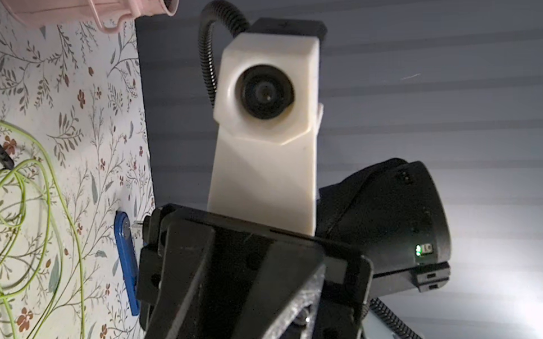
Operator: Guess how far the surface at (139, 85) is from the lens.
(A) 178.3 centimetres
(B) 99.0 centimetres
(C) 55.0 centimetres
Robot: C
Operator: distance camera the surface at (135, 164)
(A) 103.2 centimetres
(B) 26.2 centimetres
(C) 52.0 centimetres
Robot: C
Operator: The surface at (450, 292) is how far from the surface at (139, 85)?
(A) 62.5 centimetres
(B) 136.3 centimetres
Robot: A
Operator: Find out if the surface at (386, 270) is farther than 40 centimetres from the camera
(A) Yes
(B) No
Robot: B
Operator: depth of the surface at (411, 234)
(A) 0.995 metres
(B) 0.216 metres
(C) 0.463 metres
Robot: B
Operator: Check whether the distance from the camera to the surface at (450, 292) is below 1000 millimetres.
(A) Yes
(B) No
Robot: A
